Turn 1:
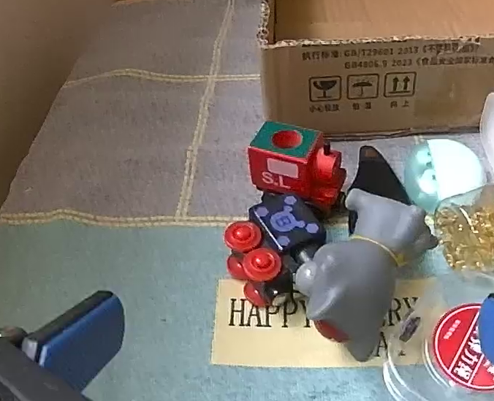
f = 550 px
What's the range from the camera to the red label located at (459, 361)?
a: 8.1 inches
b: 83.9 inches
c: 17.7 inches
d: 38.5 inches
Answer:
a
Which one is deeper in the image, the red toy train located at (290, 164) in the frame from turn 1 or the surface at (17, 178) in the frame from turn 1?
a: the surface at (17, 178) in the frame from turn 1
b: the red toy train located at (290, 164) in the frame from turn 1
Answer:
a
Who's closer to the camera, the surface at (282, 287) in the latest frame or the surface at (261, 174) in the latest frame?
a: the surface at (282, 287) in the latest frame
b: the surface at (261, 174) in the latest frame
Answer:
a
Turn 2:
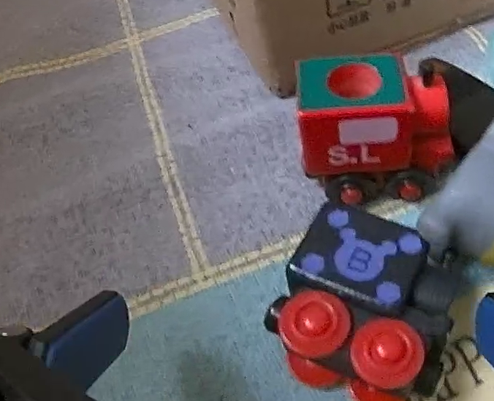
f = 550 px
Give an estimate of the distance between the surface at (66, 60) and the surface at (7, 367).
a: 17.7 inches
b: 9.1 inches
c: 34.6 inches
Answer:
b
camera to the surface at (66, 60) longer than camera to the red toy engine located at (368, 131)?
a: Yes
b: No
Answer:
a
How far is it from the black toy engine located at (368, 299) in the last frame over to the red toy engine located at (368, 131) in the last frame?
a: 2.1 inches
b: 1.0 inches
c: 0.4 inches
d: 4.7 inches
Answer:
a
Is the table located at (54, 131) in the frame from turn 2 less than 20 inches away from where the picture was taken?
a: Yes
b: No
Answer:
a
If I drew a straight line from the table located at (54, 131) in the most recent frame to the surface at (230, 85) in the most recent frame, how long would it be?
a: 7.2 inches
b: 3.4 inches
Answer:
b
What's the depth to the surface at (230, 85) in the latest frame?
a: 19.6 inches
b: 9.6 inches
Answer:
b
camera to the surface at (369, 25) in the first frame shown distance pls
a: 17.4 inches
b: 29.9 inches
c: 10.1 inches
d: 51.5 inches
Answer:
a
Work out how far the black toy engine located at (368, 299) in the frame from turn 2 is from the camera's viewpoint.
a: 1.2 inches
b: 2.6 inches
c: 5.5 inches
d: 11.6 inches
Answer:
c
